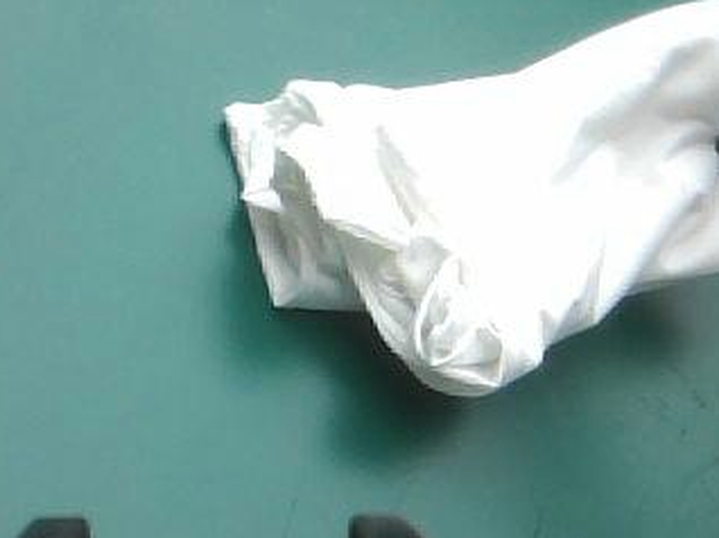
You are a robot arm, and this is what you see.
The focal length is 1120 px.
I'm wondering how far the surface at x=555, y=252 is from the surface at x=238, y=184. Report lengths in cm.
around 15.3 cm
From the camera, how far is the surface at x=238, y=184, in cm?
around 54.3 cm
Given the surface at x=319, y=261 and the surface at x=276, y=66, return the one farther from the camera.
the surface at x=276, y=66
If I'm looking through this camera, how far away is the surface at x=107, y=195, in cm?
around 51.5 cm
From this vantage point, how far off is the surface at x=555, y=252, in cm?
around 49.5 cm
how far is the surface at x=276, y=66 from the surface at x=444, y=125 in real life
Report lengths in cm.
around 11.6 cm
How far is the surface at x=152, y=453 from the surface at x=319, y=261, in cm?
around 11.2 cm
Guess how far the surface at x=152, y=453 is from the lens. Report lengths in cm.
around 46.4 cm
